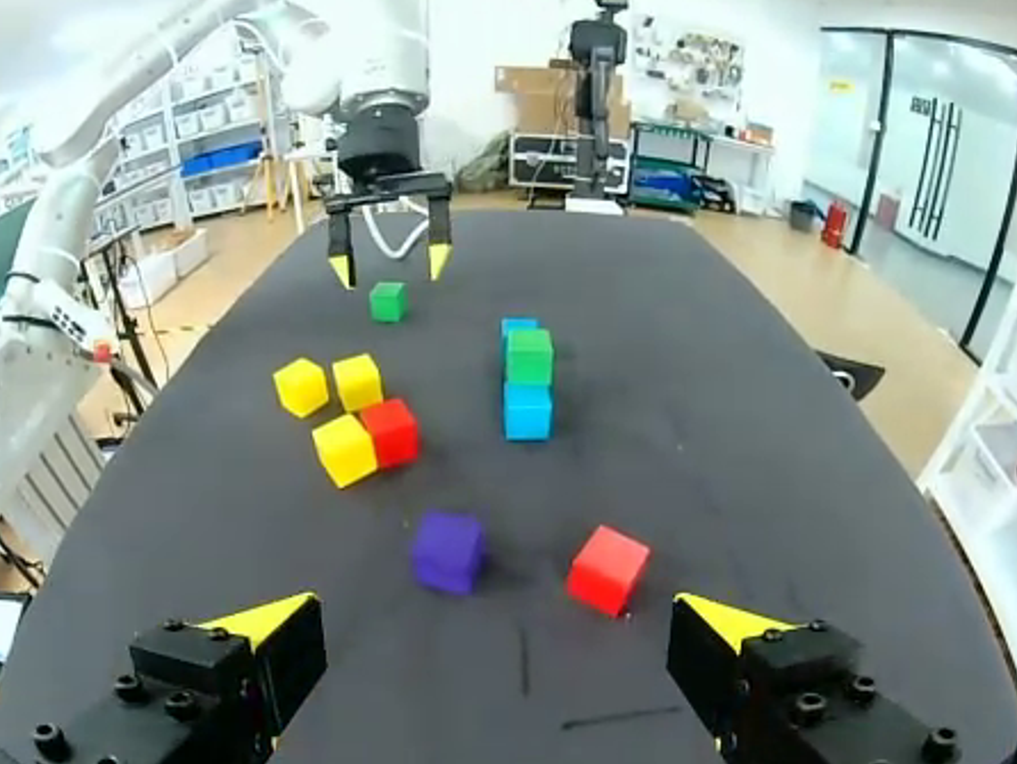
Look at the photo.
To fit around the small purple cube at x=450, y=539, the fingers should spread 35 millimetres.
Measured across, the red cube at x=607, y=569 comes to 32 millimetres.
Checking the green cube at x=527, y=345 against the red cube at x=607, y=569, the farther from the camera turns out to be the green cube.
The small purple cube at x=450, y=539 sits 233 millimetres from the camera.
